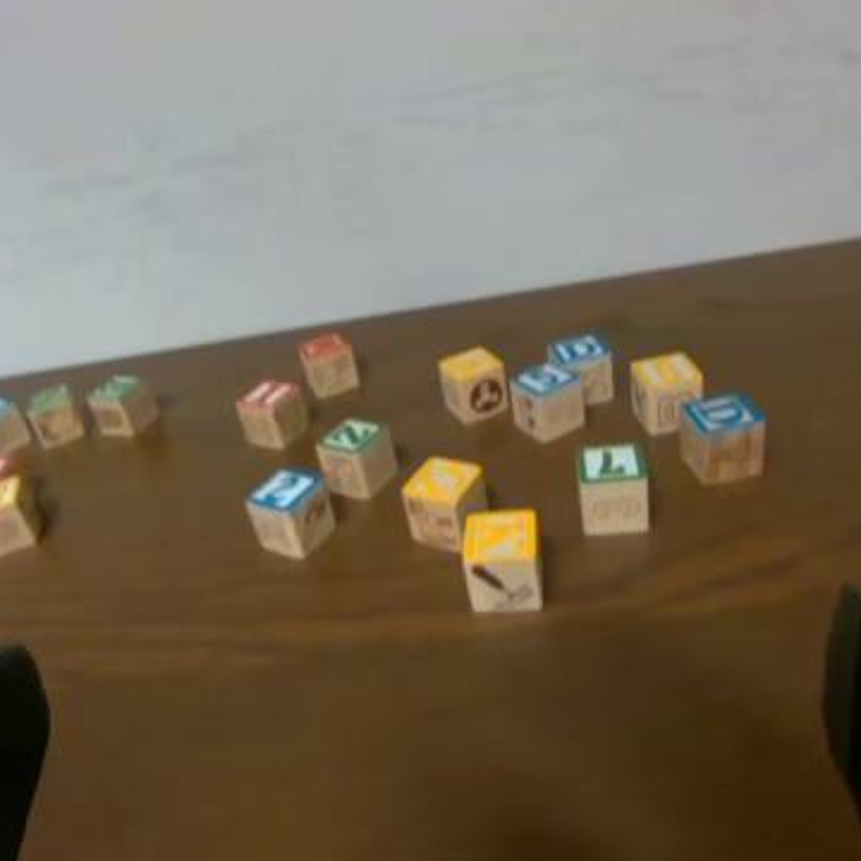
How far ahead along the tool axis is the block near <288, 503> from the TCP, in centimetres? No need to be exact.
Still 25 centimetres.
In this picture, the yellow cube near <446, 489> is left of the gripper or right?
From what I can see, right.
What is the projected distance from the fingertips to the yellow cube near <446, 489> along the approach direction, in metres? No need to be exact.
Roughly 0.24 metres ahead of the tips.
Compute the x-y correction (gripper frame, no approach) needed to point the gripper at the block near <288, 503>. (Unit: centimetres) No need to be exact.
It's 7 centimetres to the left and 12 centimetres down.
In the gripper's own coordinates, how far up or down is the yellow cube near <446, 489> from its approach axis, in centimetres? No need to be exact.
Shift 10 centimetres down.
